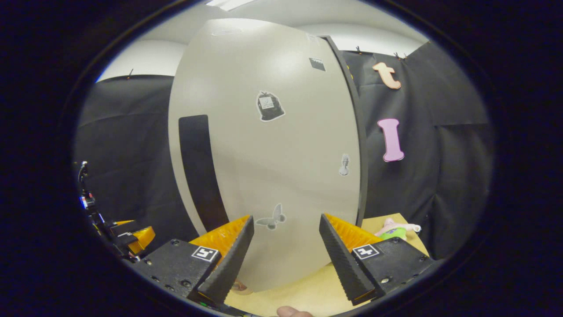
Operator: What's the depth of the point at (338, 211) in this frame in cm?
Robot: 30.5
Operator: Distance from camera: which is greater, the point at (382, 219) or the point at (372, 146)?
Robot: point at (372, 146)
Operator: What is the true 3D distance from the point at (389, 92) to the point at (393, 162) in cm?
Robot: 56.2
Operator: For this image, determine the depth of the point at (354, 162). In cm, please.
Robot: 31.6
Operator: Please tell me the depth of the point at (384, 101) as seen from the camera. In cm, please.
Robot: 69.0
